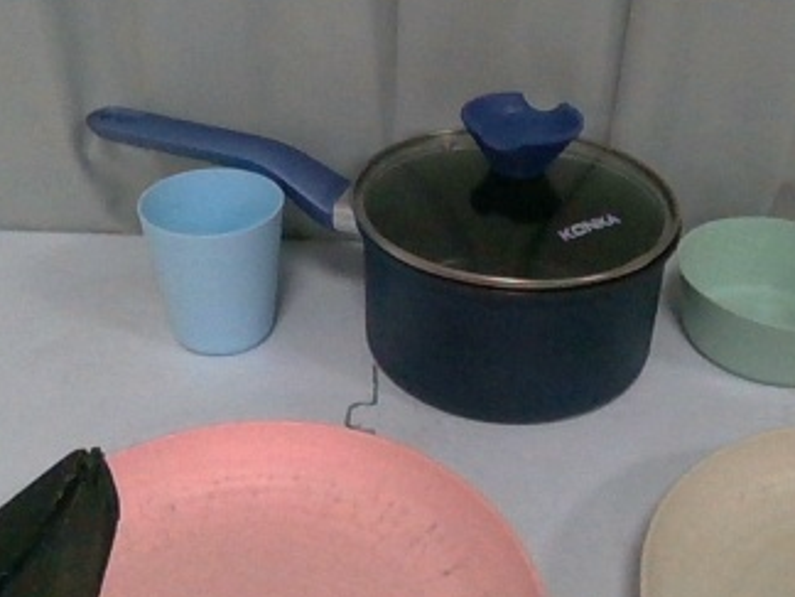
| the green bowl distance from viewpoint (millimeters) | 588 |
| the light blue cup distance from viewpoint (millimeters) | 508 |
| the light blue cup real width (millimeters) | 65 |
